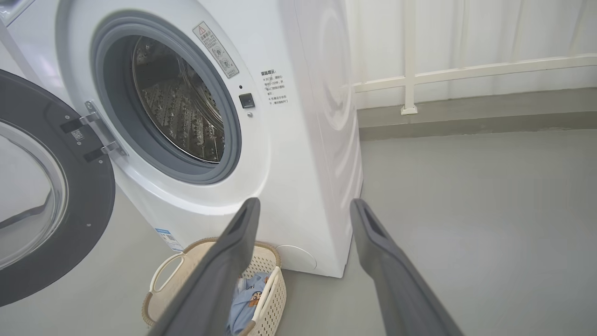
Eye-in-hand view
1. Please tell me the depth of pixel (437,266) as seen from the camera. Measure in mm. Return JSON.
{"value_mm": 546}
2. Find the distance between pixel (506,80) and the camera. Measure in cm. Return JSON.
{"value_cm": 101.7}
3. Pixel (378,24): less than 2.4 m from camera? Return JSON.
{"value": true}
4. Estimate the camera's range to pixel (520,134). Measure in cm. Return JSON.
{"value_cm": 88.3}
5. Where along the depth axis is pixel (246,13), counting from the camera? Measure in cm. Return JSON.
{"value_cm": 27.7}
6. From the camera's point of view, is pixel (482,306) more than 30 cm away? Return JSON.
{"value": true}
